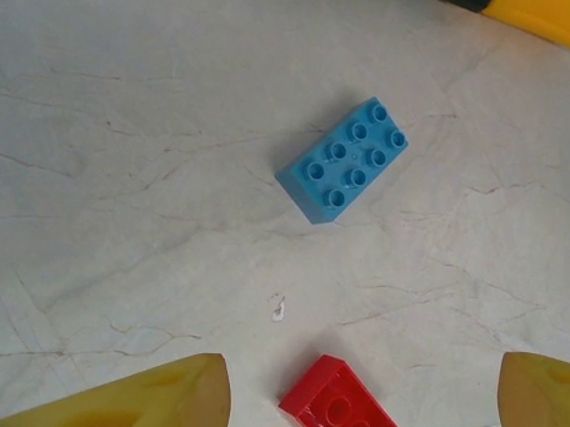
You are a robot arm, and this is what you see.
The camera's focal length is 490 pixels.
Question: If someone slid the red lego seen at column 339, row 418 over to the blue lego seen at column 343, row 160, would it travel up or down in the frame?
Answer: up

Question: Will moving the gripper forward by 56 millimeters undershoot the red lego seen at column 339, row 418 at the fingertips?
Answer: yes

